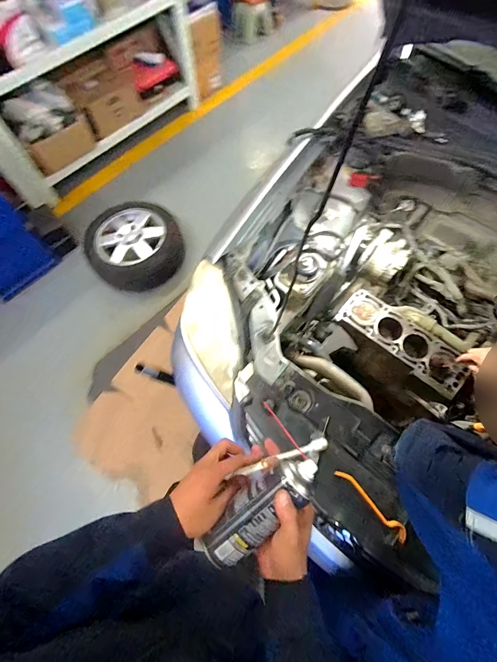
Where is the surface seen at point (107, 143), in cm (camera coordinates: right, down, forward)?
(-104.7, -139.3, 222.6)

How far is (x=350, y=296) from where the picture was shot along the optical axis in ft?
3.348

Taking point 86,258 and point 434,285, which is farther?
point 86,258

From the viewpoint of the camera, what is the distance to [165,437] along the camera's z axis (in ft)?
4.957

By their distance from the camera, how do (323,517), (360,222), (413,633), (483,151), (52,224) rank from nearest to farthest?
(413,633) < (323,517) < (483,151) < (360,222) < (52,224)

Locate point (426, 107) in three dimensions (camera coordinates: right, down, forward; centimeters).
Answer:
(51.2, -64.5, 86.4)

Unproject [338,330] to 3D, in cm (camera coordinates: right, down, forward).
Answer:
(29.8, -0.1, 99.2)

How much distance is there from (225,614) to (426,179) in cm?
122.2

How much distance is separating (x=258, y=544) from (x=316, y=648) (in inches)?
5.31

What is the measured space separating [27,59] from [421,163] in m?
2.235

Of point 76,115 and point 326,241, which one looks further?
point 76,115

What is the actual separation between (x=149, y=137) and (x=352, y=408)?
2.659m

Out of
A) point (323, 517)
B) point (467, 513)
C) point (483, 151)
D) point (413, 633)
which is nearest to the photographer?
point (467, 513)

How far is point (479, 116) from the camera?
817 millimetres

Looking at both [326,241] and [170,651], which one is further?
[326,241]

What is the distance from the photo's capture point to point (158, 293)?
1.820 meters

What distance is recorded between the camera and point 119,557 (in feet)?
1.251

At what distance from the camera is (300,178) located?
3.086 feet

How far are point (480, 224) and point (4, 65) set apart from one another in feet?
8.183

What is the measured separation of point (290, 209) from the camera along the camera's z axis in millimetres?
1015

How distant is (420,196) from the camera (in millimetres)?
1017

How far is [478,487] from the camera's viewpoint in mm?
367

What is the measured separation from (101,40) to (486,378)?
2866 mm
